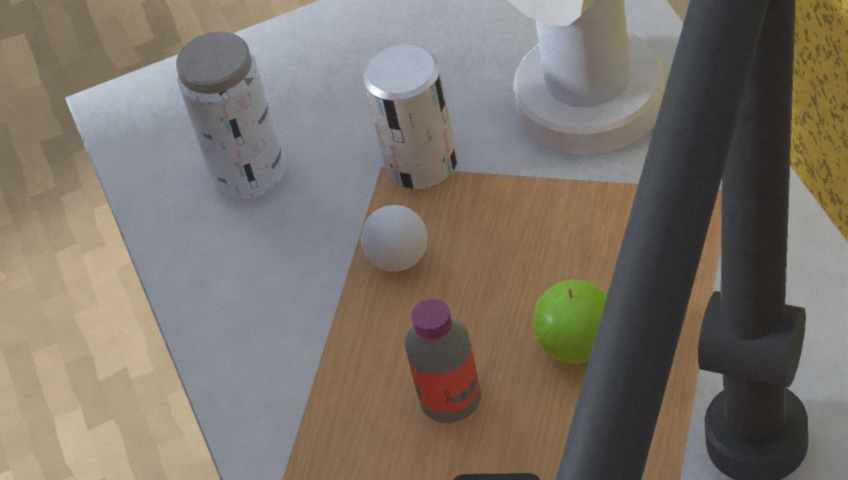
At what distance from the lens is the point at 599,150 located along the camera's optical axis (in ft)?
5.924

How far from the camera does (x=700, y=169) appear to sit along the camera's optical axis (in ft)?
3.805

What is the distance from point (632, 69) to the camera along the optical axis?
182.7 centimetres

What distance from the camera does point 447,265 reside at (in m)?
1.756

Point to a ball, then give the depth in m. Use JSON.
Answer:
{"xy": [394, 238], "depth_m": 1.719}

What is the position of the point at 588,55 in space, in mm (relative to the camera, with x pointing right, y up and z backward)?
(141, 158, -1757)

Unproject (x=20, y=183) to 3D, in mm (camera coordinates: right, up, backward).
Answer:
(-563, 79, -2859)

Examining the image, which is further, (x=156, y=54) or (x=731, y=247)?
(x=156, y=54)

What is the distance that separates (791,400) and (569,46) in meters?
0.374

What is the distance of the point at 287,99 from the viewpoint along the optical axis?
1918 millimetres

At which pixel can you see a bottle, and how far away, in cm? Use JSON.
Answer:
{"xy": [442, 363], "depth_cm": 159.1}

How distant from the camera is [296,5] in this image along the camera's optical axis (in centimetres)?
301.4

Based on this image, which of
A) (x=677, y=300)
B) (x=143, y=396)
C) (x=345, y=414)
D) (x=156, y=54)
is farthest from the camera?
(x=156, y=54)

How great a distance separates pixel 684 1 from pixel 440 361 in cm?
142.1

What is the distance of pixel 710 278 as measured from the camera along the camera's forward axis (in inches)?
67.10

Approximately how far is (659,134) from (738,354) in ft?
1.102

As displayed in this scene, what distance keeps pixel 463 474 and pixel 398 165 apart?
12.52 inches

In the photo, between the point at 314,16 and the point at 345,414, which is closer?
the point at 345,414

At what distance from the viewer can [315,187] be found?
1839 millimetres
